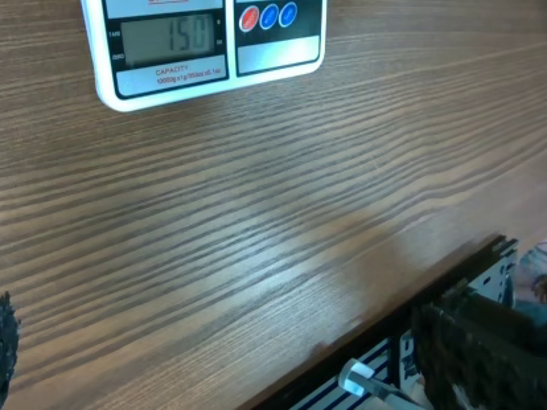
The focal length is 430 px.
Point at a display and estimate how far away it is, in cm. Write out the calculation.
Position in the image: (169, 39)
Edge pixels: (165, 17), (170, 60)
Span in pixels = √((170 - 165)² + (60 - 17)²) = 43 px
Physical span ≈ 2.1 cm
Distance from the camera = focal length × physical span / span in pixels = 430 × 2.1 / 43 = 21.0 cm
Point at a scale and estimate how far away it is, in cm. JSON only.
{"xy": [205, 1], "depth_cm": 21.9}
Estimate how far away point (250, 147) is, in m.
0.280
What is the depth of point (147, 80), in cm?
21.4
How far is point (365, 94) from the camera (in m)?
0.334
